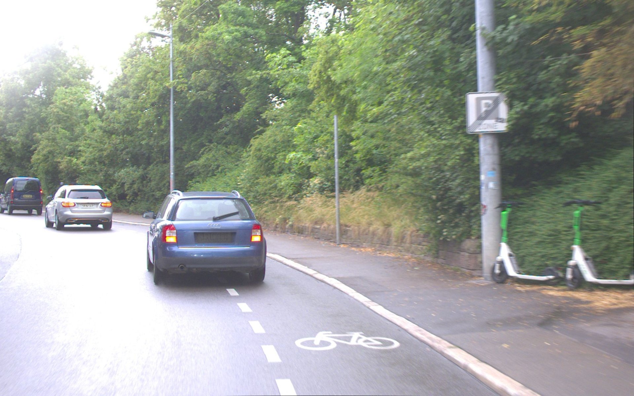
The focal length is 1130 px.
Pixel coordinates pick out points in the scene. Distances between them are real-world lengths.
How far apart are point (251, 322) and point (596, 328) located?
3884mm

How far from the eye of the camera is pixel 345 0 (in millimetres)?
40379

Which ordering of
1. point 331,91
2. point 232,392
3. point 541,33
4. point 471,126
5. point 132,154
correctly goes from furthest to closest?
point 132,154, point 331,91, point 471,126, point 541,33, point 232,392

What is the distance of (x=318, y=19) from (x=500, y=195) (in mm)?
28701

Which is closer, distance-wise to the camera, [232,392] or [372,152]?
[232,392]

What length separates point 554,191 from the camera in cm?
1638

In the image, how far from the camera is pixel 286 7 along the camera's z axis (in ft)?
130

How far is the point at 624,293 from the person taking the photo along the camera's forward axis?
14029mm

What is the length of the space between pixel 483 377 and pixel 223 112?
126 ft

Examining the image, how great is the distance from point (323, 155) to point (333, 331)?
20744mm

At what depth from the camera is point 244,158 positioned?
42.6 m

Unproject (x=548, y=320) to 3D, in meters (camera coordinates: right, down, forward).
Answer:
(2.47, 1.32, 11.93)

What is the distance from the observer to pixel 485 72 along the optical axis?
56.0 feet

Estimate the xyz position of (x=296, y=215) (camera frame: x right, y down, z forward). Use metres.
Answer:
(-0.53, 0.62, 32.26)

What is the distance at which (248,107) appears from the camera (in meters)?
49.5

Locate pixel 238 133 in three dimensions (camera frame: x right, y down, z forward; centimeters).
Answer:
(-309, -242, 4573)

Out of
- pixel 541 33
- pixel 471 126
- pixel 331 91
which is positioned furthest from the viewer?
pixel 331 91

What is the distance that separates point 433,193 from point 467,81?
366cm

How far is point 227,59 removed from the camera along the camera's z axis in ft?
138

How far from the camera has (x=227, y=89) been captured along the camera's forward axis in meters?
49.4

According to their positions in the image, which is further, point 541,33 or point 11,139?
point 11,139

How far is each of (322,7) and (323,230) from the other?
13.1 metres
